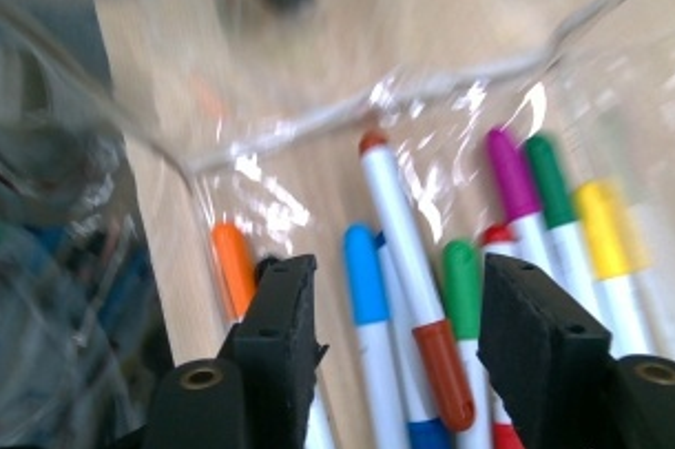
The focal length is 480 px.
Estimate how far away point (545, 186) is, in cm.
22.5
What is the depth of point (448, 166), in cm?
24.1
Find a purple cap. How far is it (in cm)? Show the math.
Pixel: (510, 162)
Edge pixels: (498, 129), (525, 214)
Span in the image = sqrt((525 - 498)**2 + (214 - 129)**2) = 89 px
Actual span ~ 4.3 cm
Depth = focal length * actual span / span in the image = 480 * 4.3 / 89 = 23.2 cm
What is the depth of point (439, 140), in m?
0.243
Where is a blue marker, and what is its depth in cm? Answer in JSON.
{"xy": [366, 286], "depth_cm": 21.9}
